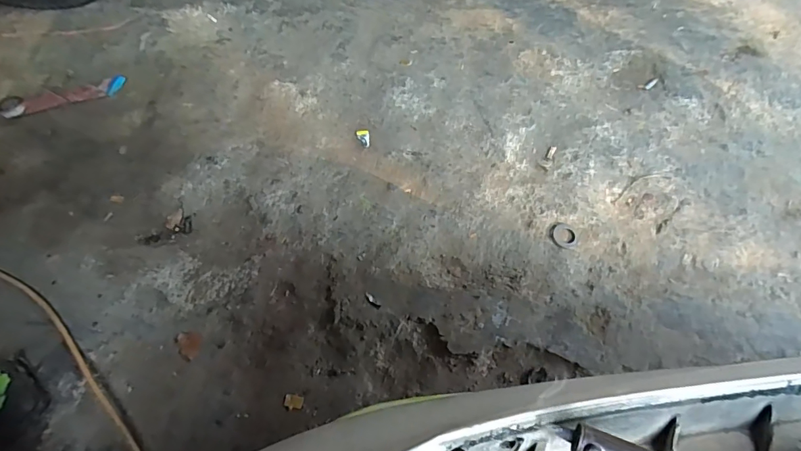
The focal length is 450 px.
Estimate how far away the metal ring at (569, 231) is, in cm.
74.3
